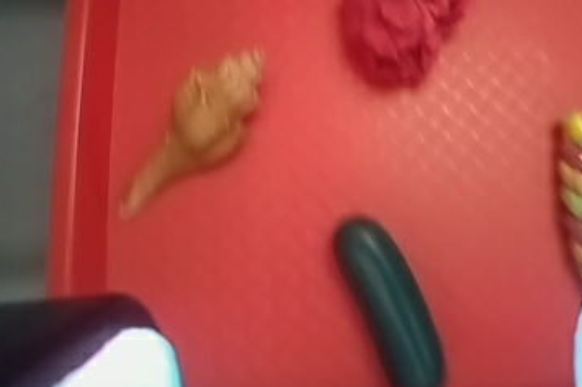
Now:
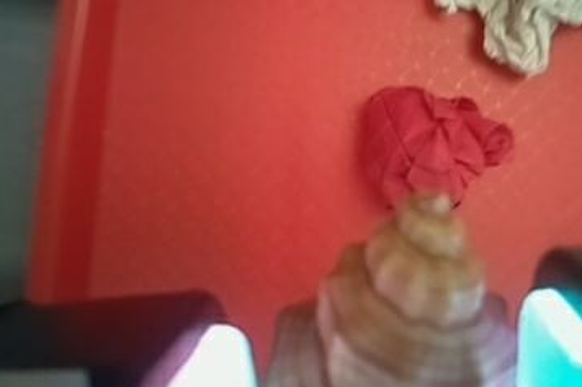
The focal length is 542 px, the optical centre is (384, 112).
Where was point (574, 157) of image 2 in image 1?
[535, 20]
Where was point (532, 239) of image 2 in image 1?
[514, 96]
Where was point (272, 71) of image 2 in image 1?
out of view
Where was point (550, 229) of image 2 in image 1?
[528, 85]
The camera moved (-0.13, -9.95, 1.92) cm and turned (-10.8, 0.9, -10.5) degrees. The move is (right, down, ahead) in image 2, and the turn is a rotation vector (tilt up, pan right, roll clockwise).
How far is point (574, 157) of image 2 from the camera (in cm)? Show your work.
Match in image 1: (535, 20)
Lens distortion: small
Without the rotation = (535, 20) rotated by (10.8, -0.9, 10.5) degrees = (557, -58)
Shift in y = -58 - 157 = -215 px
Pixels from centre = -58 - 112 = -170 px
Depth = (focal length * move down - pixels from centre * move ahead) / shift = (542 * (-9.95) - (-170) * 1.92) / (-215) = (-5392.9 - (-326.4)) / (-215) = -5066.5 / (-215) = 23.6 cm
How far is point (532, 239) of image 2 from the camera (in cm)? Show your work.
Match in image 1: (514, 96)
Lens distortion: small
Without the rotation = (514, 96) rotated by (10.8, -0.9, 10.5) degrees = (518, 17)
Shift in y = 17 - 239 = -222 px
Pixels from centre = 17 - 112 = -95 px
Depth = (focal length * move down - pixels from centre * move ahead) / shift = (542 * (-9.95) - (-95) * 1.92) / (-222) = (-5392.9 - (-182.4)) / (-222) = -5210.5 / (-222) = 23.5 cm
